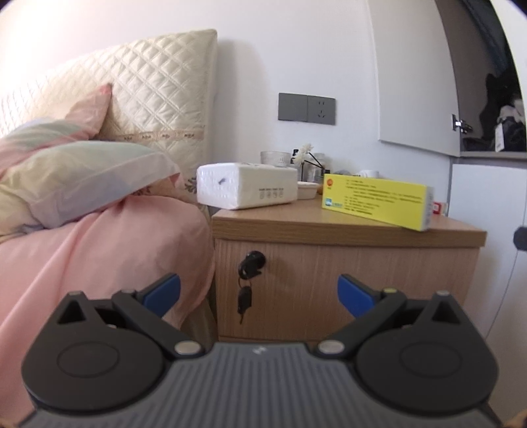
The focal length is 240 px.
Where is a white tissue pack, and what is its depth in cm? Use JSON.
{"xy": [245, 186], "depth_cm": 30.5}
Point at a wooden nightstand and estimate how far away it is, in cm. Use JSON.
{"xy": [346, 227], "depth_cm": 26.3}
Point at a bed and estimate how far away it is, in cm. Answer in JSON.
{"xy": [99, 237], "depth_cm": 23.2}
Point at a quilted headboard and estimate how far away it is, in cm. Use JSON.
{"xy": [158, 99], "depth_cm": 53.3}
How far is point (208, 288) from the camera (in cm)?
45.1
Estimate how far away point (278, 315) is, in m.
0.297
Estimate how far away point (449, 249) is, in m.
0.268
